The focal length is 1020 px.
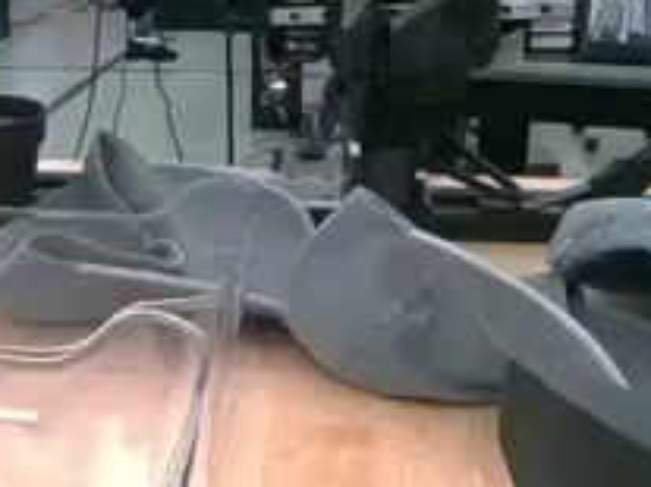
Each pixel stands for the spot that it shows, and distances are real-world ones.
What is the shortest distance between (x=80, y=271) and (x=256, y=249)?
135 millimetres

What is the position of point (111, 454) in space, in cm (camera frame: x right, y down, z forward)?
(-9.9, 9.7, 46.4)

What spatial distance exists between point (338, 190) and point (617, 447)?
28.38 inches

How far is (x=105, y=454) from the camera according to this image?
46.3cm

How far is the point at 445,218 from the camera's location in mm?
781

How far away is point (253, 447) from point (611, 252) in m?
0.179

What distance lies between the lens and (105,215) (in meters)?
0.684

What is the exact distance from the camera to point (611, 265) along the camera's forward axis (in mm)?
483

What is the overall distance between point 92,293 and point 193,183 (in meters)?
0.152

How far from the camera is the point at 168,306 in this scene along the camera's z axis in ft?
1.886

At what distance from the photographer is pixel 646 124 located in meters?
1.101

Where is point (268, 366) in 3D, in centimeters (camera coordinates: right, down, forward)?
(-3.3, 6.6, 55.9)

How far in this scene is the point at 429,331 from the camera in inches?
20.33

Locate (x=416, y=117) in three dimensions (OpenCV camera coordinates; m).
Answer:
(0.062, -0.091, 0.763)

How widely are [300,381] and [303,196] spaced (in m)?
0.262

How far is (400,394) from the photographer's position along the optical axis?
53.5 centimetres

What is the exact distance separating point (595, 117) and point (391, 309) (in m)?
0.655

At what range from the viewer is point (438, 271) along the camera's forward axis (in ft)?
1.648
